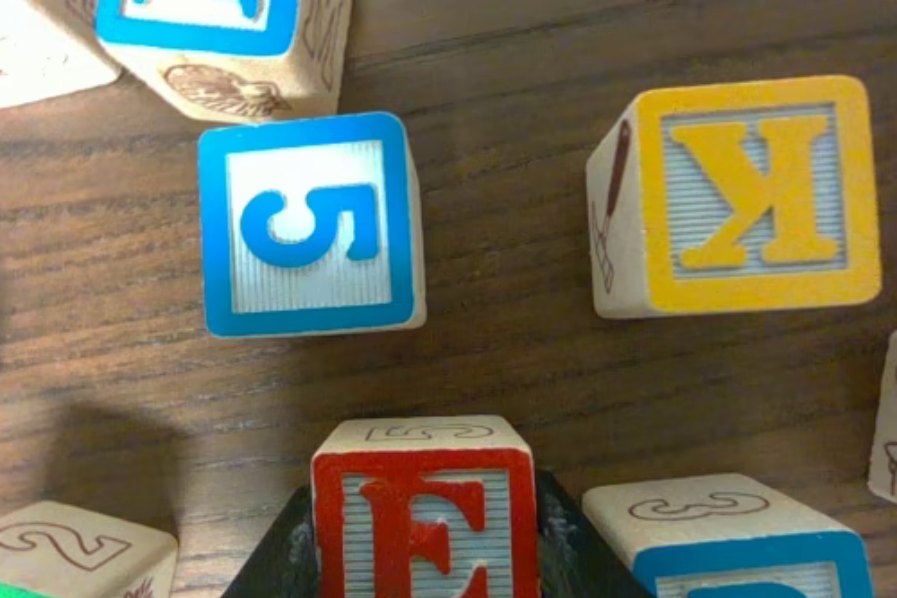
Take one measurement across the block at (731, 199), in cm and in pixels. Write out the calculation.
True size ≈ 3.0 cm
Edges: (724, 85), (738, 309)
Size in pixels = sqrt((738 - 724)^2 + (309 - 85)^2) = 224 px
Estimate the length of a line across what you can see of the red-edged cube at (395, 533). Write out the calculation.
True size ≈ 2.9 cm
Edges: (318, 536), (535, 530)
Size in pixels = sqrt((535 - 318)^2 + (536 - 530)^2) = 217 px
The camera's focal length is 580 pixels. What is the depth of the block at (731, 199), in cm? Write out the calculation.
Depth = focal length * true size / size in pixels = 580 * 3.0 / 224 = 7.8 cm
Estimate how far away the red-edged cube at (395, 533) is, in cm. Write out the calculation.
Depth = focal length * true size / size in pixels = 580 * 2.9 / 217 = 7.8 cm
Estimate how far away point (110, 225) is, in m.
0.115
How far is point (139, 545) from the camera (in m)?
0.105
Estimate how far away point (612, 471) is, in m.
0.106
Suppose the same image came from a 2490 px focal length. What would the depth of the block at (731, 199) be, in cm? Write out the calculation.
Depth = focal length * true size / size in pixels = 2490 * 3.0 / 224 = 33.3 cm
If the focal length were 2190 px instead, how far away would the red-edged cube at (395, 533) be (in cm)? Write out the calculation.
Depth = focal length * true size / size in pixels = 2190 * 2.9 / 217 = 29.3 cm
